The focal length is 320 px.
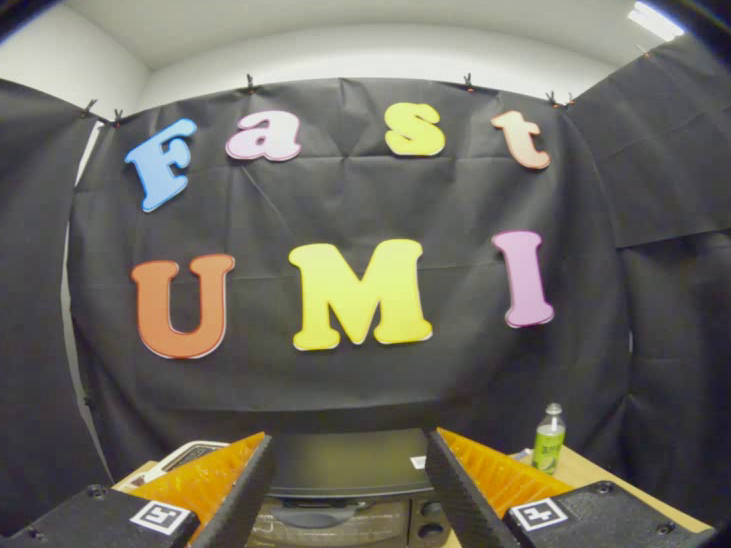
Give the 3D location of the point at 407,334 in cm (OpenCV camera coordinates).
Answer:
(10.9, 17.7, 81.1)

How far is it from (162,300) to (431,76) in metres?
1.361

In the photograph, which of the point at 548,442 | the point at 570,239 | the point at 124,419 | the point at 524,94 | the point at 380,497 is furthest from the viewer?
the point at 524,94

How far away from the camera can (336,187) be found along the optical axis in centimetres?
90.2

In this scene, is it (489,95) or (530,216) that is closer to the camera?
(530,216)

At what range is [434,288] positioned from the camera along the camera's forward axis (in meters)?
0.852

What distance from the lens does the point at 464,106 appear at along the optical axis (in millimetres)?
1043

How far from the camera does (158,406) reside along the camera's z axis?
26.92 inches

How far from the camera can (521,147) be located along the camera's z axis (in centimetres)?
98.1

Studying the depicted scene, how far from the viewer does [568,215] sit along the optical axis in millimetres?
917

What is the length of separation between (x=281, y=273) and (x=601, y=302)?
1.010m

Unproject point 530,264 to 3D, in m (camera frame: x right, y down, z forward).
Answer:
(0.489, -0.043, 0.869)

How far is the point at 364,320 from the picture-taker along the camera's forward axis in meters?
0.812

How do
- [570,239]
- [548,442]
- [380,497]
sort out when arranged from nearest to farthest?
[380,497] → [548,442] → [570,239]

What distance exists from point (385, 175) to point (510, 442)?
0.990 meters

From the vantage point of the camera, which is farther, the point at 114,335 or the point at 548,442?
the point at 114,335

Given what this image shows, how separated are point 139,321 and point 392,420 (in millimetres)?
767

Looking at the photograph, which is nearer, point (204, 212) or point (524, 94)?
point (204, 212)

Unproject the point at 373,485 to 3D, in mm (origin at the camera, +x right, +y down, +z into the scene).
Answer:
(15, 342, 363)

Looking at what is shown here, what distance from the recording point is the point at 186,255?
804mm

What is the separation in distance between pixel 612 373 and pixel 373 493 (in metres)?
0.966

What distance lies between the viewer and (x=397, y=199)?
2.987 feet

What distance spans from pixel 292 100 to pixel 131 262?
82.1 centimetres
